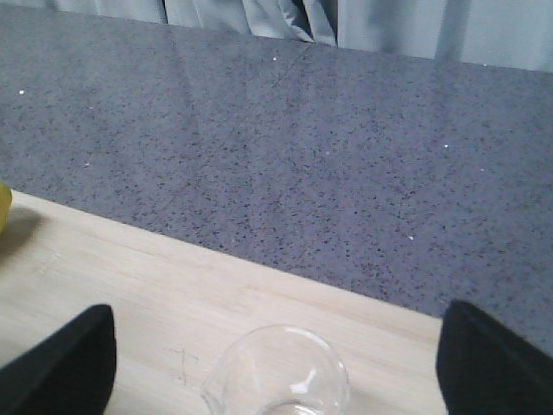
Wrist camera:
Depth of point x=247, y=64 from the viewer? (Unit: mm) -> 527 mm.
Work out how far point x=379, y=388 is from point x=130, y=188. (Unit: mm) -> 244 mm.
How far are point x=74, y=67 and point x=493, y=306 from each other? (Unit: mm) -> 493 mm.
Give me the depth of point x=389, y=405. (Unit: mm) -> 224 mm.
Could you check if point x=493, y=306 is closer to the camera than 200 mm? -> No.
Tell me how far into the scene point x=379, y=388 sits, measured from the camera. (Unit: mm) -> 230 mm.
